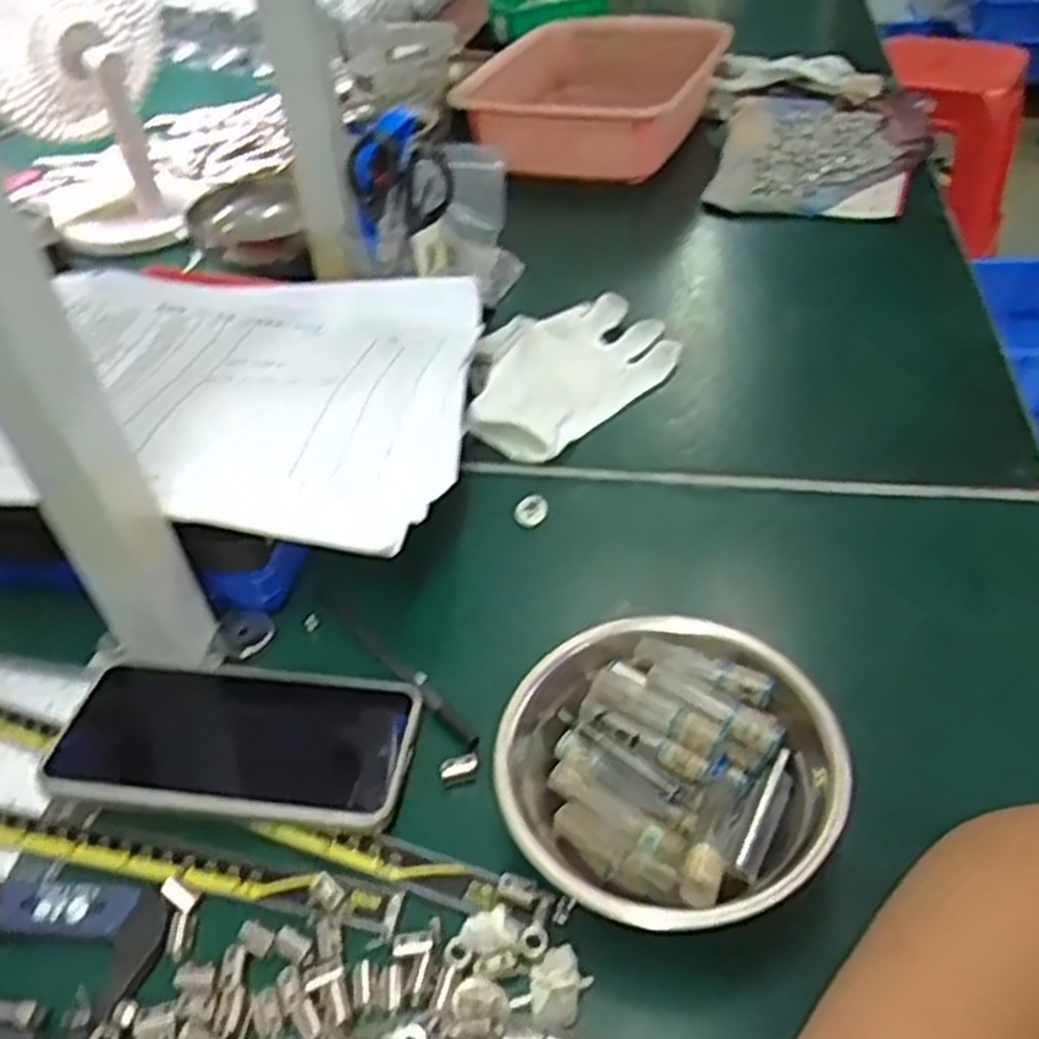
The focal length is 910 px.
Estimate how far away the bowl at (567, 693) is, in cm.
35.3
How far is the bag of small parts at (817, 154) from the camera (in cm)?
83.2
